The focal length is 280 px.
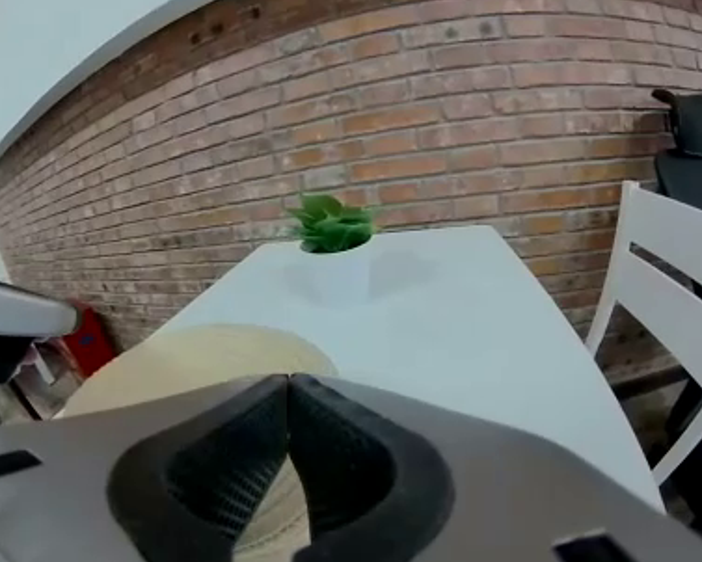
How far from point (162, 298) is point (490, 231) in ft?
3.674

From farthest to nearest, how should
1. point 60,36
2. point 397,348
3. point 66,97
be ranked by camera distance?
point 66,97
point 60,36
point 397,348

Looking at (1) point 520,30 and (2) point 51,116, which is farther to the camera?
(2) point 51,116

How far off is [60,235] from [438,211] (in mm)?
1639

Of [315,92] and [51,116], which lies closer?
[315,92]

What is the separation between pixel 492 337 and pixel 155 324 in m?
1.230

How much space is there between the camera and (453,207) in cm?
68.3

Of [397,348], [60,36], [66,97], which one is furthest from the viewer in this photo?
[66,97]

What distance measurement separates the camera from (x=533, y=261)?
71.7cm

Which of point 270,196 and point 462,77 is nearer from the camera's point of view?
point 462,77

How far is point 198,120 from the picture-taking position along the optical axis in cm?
63.8

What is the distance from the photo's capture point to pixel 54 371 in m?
1.486

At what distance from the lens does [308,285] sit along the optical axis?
0.517m

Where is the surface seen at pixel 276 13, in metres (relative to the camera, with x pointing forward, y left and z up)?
(0.498, 0.153, 0.657)

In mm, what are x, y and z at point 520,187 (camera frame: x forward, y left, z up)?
(640, -421, 214)

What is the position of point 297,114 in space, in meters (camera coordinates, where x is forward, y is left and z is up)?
(0.617, 0.122, 0.413)

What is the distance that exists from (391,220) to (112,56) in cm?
98.7

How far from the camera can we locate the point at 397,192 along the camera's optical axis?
683 mm

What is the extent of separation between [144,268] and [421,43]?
45.90 inches

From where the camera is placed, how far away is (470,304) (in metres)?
0.399

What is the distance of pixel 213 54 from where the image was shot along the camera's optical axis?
550 mm

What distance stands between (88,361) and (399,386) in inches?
59.28

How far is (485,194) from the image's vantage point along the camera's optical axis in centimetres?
65.9
